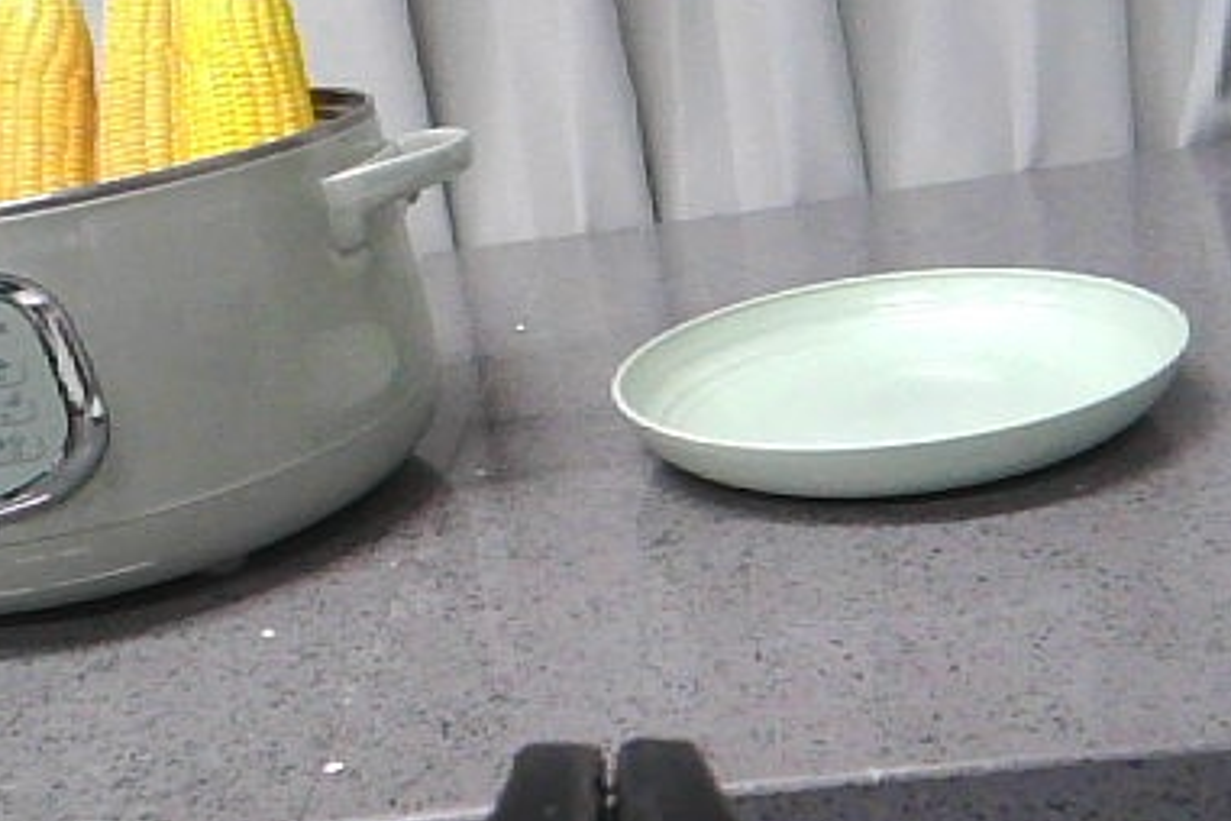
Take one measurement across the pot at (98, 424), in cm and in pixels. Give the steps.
Real span ≈ 12.1 cm
Edges: (60, 194), (126, 586)
Span in the image = √((126 − 60)² + (586 − 194)²) = 398 px
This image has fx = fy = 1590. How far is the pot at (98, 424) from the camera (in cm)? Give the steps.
Depth = focal length × real span / span in the image = 1590 × 12.1 / 398 = 48.3 cm
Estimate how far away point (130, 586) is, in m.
0.50
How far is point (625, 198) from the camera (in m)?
0.97
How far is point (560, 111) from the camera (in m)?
0.96
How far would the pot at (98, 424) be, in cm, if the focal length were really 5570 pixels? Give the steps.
Depth = focal length × real span / span in the image = 5570 × 12.1 / 398 = 169.3 cm
